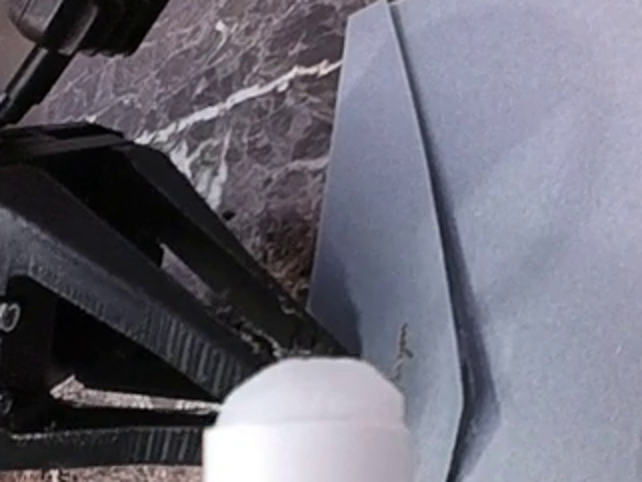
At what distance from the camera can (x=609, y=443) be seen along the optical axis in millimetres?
112

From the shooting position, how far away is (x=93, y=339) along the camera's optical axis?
0.546 feet

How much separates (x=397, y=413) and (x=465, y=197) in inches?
3.79

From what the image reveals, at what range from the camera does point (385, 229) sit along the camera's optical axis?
0.164 m

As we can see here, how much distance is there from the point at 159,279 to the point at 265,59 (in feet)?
0.391

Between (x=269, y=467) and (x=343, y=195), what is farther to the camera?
(x=343, y=195)

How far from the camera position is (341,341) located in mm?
162

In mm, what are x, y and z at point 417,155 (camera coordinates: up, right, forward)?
(21, 23, 164)

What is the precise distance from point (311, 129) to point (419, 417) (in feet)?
0.306

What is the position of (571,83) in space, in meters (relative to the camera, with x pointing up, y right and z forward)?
(0.036, 0.055, 0.142)

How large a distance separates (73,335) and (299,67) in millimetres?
106

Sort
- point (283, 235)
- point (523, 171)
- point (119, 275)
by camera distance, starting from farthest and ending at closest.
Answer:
point (283, 235) > point (523, 171) > point (119, 275)

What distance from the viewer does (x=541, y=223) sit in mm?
137

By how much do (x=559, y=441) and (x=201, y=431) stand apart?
0.071 meters

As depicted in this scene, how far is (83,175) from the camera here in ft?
0.514

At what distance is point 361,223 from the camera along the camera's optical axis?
17.1 cm

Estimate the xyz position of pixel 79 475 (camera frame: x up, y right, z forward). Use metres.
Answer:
(-0.084, -0.089, 0.229)

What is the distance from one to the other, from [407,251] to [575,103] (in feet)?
0.167

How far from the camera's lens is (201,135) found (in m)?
0.238

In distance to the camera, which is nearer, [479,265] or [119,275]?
[119,275]

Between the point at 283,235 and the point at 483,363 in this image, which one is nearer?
the point at 483,363

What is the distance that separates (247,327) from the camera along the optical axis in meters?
0.158

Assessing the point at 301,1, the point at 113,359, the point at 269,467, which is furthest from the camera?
the point at 301,1
